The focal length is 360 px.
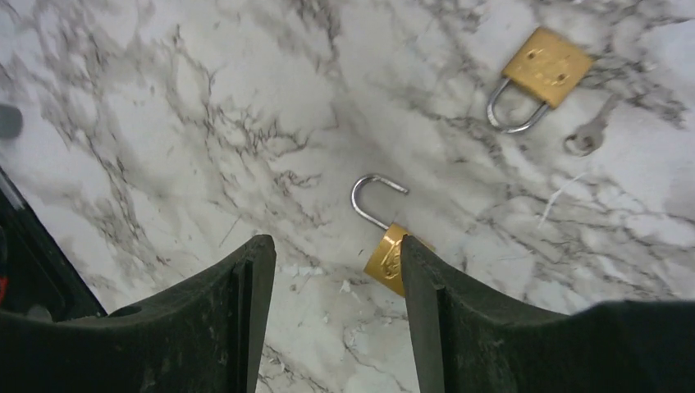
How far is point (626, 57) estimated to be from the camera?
194mm

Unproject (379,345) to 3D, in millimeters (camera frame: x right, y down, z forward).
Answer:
(21, 97, 232)

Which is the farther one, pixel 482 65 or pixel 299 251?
pixel 299 251

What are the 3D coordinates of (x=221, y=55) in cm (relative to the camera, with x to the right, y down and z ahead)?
(-9.5, -10.7, 26.9)

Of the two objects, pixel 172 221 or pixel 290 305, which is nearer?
pixel 290 305

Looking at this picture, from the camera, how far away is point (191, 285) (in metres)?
0.094

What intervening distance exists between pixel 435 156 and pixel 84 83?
1.005 feet

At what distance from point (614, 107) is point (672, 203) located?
0.060 m

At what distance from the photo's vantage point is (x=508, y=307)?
0.245 feet

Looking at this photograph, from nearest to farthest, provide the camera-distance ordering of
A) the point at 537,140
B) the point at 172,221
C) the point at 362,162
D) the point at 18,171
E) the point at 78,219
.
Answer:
the point at 537,140 → the point at 362,162 → the point at 172,221 → the point at 78,219 → the point at 18,171

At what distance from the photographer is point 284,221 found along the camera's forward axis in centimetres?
25.3

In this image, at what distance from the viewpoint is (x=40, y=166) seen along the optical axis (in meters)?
0.324

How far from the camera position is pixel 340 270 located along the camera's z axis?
0.240m

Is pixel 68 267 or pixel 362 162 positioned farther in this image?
pixel 68 267

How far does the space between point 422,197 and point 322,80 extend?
4.14 inches

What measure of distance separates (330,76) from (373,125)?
0.152ft

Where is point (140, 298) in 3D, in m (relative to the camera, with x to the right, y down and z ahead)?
(-0.169, 0.083, 0.290)

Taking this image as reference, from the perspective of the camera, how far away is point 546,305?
204 millimetres

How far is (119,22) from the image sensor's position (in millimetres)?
298

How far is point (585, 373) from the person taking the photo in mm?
36

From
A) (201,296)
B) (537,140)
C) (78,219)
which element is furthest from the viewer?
(78,219)

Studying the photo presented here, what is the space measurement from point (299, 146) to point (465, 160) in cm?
11.2

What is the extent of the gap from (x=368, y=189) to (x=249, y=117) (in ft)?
0.343
